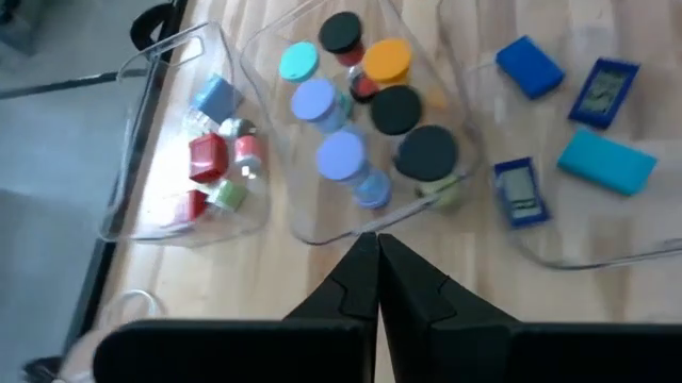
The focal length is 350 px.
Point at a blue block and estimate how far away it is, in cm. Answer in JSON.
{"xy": [526, 64], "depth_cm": 34.9}
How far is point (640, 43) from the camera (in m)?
0.334
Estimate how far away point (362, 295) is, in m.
0.067
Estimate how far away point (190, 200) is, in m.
0.441
